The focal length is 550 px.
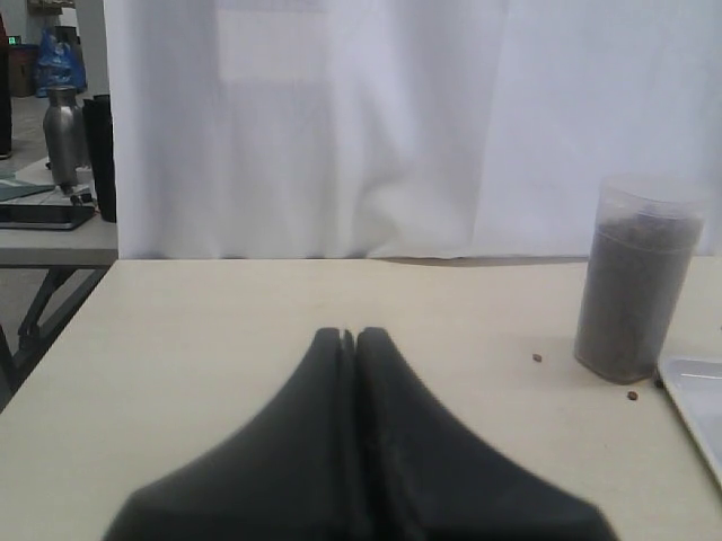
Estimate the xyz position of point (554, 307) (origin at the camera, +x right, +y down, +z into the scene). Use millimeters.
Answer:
(225, 72, 645)

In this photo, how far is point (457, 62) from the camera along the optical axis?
2.124ft

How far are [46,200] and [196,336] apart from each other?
23.48 inches

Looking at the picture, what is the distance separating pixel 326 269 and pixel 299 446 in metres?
0.660

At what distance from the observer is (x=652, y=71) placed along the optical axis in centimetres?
67.5

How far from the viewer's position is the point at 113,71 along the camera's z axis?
0.640m

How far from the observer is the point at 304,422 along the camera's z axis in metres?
0.077

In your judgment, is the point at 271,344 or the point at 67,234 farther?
the point at 67,234

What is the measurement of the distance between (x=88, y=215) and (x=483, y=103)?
2.201ft

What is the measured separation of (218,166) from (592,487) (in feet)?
1.736

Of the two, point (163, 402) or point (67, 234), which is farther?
point (67, 234)

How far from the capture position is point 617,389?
50.6 centimetres

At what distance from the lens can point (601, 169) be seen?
71.4 centimetres

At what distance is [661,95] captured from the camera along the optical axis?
0.688 meters

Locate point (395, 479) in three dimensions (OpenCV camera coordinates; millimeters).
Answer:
(4, 26, 61)

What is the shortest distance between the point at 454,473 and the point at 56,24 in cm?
415.1

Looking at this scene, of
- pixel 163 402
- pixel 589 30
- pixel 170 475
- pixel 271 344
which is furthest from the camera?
pixel 589 30

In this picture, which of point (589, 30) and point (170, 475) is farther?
point (589, 30)

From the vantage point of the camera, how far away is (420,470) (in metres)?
0.064

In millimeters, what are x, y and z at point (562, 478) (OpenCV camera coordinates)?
(148, 170, 409)

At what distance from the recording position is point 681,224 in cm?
43.4

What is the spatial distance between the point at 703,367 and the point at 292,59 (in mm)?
531

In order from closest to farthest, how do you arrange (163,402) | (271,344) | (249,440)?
(249,440)
(163,402)
(271,344)
